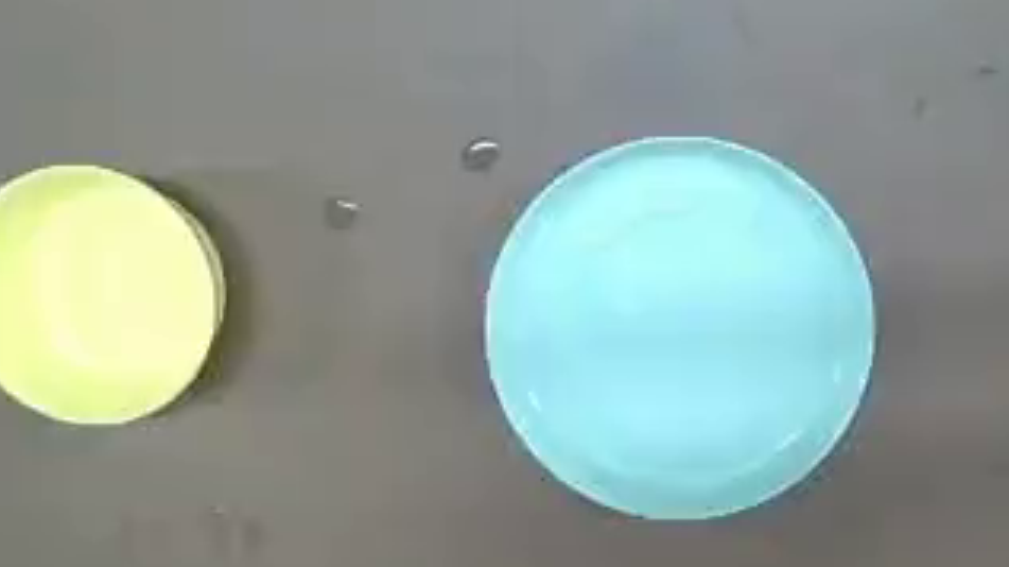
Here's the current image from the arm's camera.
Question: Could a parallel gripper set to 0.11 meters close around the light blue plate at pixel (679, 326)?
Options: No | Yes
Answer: No

